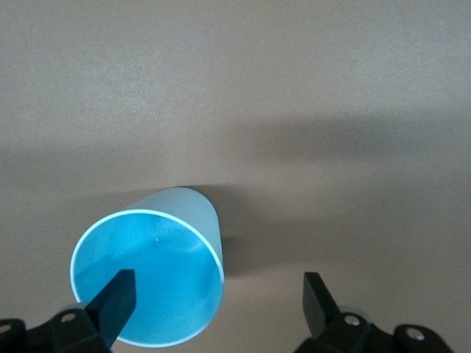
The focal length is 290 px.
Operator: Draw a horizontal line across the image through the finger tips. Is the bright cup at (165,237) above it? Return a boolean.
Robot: true
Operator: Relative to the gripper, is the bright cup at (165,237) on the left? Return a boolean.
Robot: true
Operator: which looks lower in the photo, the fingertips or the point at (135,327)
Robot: the point at (135,327)
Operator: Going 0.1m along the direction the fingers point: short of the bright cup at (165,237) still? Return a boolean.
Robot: false
